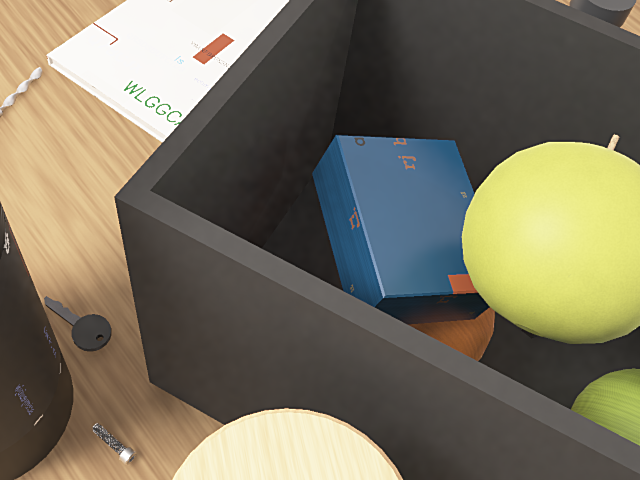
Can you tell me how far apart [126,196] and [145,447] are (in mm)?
174

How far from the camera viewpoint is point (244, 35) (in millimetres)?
549

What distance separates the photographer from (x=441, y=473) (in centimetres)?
31.0

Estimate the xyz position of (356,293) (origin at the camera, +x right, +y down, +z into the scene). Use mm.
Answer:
(16, 23, 330)

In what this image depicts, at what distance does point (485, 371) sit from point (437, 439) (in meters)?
0.052

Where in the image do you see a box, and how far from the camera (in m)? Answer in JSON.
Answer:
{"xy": [399, 225], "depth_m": 0.331}

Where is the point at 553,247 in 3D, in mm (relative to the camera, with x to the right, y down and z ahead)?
(82, 3, 266)

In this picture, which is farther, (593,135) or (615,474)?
(593,135)

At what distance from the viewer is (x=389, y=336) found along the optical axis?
0.251m

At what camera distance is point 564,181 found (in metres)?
0.271

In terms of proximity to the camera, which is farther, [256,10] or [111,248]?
[256,10]

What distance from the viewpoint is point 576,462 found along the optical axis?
0.817ft

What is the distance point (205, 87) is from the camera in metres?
0.517

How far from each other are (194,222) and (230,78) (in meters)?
0.071

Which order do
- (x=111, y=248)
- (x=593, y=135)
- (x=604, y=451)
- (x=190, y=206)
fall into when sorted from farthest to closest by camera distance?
(x=111, y=248) > (x=593, y=135) > (x=190, y=206) > (x=604, y=451)

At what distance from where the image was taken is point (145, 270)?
30.3 cm

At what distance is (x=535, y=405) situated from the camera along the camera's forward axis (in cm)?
24.3

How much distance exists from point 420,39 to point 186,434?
240 millimetres
